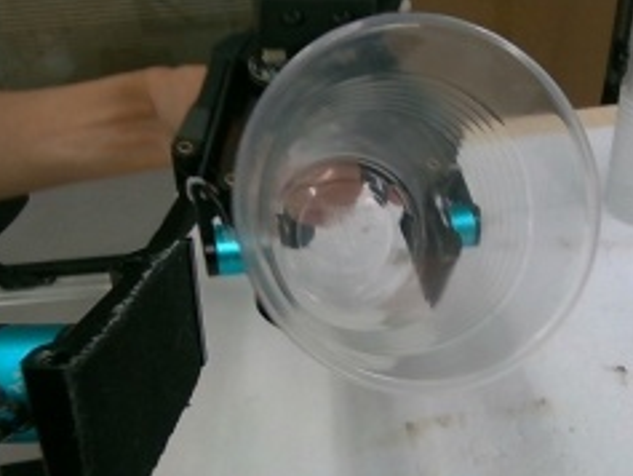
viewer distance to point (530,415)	28.0 centimeters
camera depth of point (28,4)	240.4 centimeters
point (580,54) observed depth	175.8 centimeters
